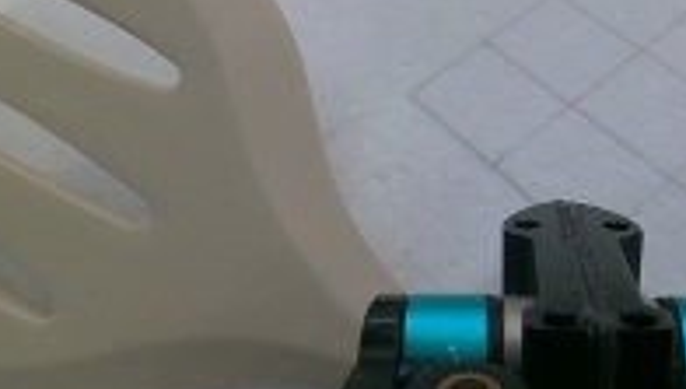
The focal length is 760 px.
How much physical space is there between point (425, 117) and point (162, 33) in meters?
0.052

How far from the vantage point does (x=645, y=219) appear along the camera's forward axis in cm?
12.0

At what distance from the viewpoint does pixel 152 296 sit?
0.118m

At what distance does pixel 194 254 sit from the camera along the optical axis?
11.6 centimetres

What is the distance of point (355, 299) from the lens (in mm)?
101

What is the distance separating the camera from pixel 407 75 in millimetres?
152

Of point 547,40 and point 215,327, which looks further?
point 547,40

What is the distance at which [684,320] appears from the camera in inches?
2.86

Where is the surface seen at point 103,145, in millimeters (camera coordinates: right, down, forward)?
(-33, -7, 117)

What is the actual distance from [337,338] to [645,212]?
5.7cm

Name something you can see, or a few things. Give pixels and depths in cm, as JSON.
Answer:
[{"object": "slotted spatula", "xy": [43, 198], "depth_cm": 12.1}]

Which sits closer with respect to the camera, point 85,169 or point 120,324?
point 120,324

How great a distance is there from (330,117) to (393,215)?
0.027 m

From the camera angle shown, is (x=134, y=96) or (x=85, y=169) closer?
(x=134, y=96)

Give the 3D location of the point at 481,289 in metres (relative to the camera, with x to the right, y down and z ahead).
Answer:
(0.022, 0.015, 0.119)

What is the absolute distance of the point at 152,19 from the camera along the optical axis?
0.112 meters

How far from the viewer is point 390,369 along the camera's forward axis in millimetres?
77

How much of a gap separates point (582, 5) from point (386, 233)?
0.218 feet
